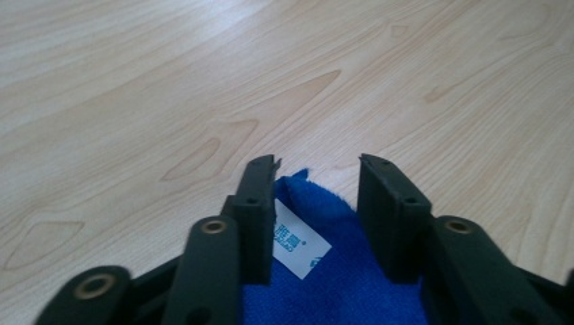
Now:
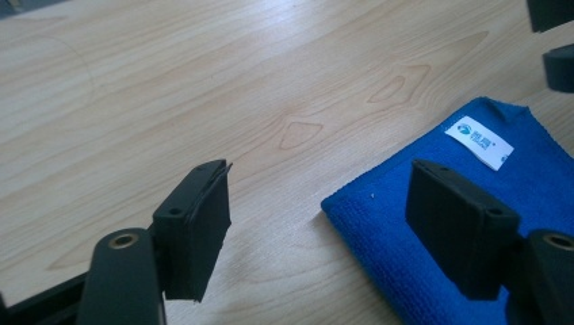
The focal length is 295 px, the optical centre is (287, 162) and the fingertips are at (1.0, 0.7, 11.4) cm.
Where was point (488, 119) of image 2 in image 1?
[301, 206]
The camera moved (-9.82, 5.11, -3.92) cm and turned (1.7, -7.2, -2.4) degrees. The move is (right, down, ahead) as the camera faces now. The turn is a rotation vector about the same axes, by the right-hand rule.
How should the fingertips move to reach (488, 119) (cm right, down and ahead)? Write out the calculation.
Match in image 1: (301, 206)
Lens distortion: small
Corrected for the turn = (301, 206) rotated by (-1.7, 7.2, 2.4) degrees = (337, 217)
Disparity in x = 337 - 488 = -151 px
Pixels from centre = 337 - 287 = 50 px
Depth = (focal length · move right - pixels from centre · move ahead) / disparity = (295 · (-9.82) - 50 · (-3.92)) / (-151) = (-2896.9 - (-196)) / (-151) = -2700.9 / (-151) = 17.9 cm
Right of the camera = (x - centre x) · depth / focal length = (488 - 287) · 17.9 / 295 = 12.2 cm
Down from the camera = (y - centre y) · depth / focal length = (119 - 162) · 17.9 / 295 = -2.6 cm
From the fingertips = (right, down, depth) - fingertips = (12.2, -2.6, 17.9) - (1.0, 0.7, 11.4) = (11.2, -3.3, 6.5) cm
Would the fingertips close on that exact spot? no
